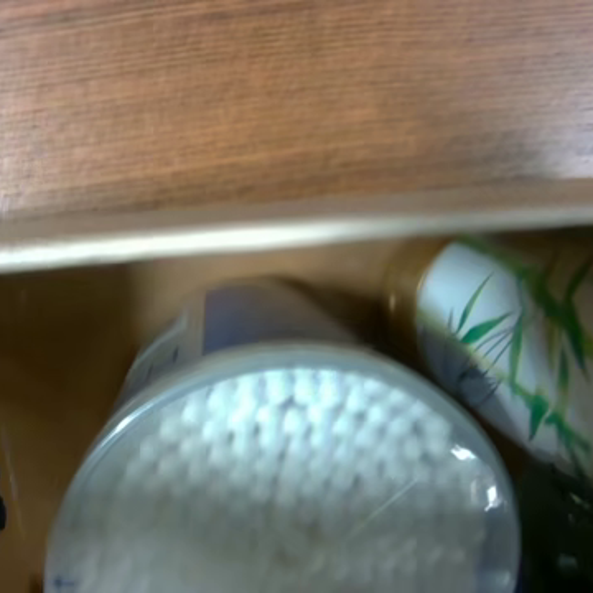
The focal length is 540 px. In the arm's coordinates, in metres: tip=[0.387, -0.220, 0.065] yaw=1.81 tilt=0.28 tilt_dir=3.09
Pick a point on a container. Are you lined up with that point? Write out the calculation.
Container: pixel (289, 471)
Where the gripper would land: (255, 487)
Gap right in the image ≈ 0.004 m
Gap up in the image ≈ 0.011 m
Image right, in the arm's axes = (cos(yaw), sin(yaw)) = (cos(1.81), sin(1.81)) = (-0.237, 0.972)
Image up, in the arm's axes = (-sin(yaw), cos(yaw)) = (-0.972, -0.237)
Move = gap right × image right + gap up × image up = 0.004 × (-0.237, 0.972) + 0.011 × (-0.972, -0.237) = (-0.012, 0.001) m
Goal = tip + move = (0.387, -0.220) + (-0.012, 0.001) = (0.375, -0.219) m
Length of the move = √((-0.012)² + 0.001²) = 0.012 m
Lined up (within 0.02 m)? 0.012 < 0.02, so yes
